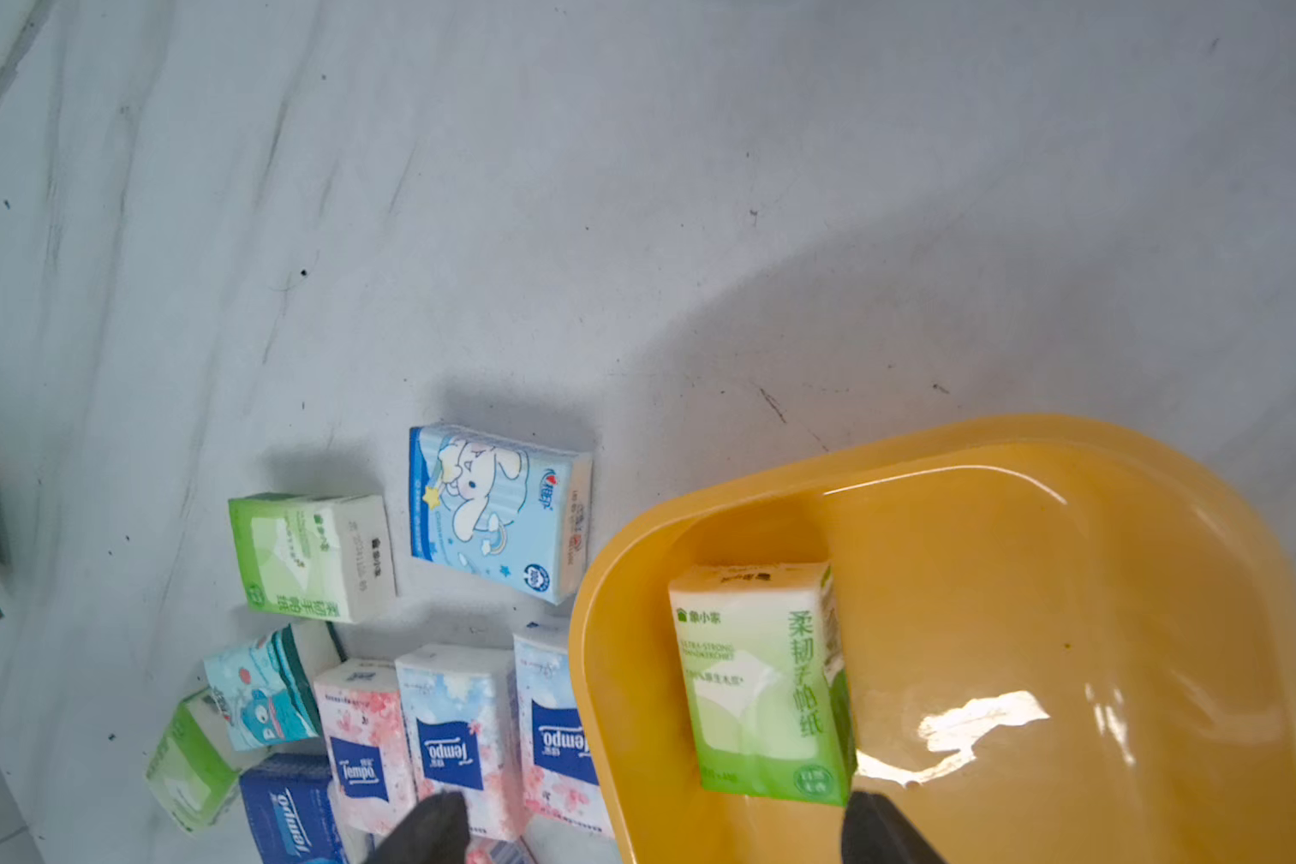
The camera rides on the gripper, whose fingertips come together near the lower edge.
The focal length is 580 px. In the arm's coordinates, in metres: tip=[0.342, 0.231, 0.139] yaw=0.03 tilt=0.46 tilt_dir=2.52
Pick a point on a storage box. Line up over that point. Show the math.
Storage box: pixel (1100, 607)
Going straight down, the gripper lands at: (768, 620)
Error right in the picture ≈ 0.093 m
Error up in the picture ≈ 0.005 m
Picture right, in the arm's axes = (cos(yaw), sin(yaw)) = (cos(0.03), sin(0.03)) = (1.000, 0.030)
Picture up, in the arm's axes = (-sin(yaw), cos(yaw)) = (-0.030, 1.000)
Move = error right × picture right + error up × picture up = 0.093 × (1.000, 0.030) + 0.005 × (-0.030, 1.000) = (0.093, 0.008) m
New position = tip + move = (0.342, 0.231) + (0.093, 0.008) = (0.435, 0.239) m
Distance to move = √(0.093² + 0.008²) = 0.093 m
Lined up before moving (within 0.02 m)? 0.093 ≥ 0.02, so no
